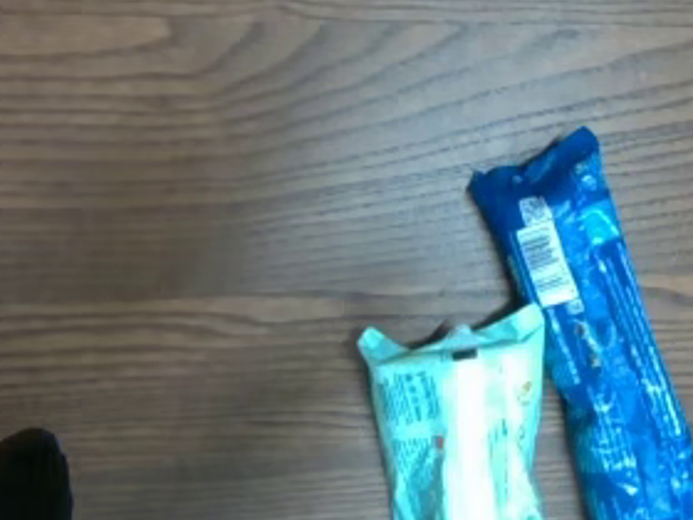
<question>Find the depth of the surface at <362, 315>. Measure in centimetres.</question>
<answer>36.9cm</answer>
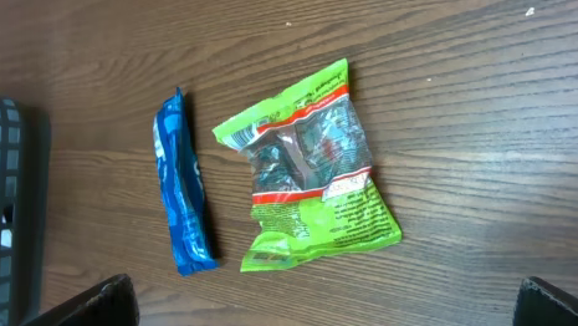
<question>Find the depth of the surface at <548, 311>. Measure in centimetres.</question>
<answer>7.7cm</answer>
